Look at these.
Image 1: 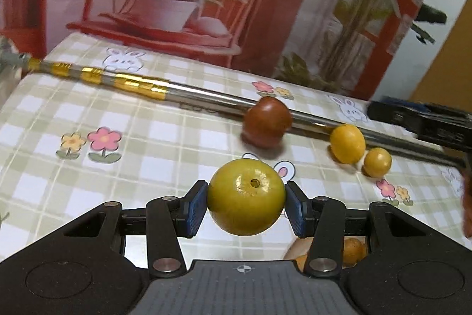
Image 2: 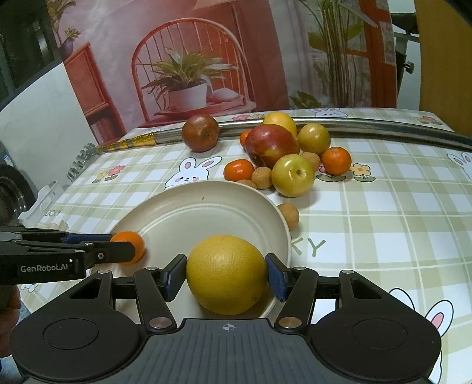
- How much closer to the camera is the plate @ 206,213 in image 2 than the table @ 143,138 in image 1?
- 1.8 inches
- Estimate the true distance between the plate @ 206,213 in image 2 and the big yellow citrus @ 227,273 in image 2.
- 5.6 inches
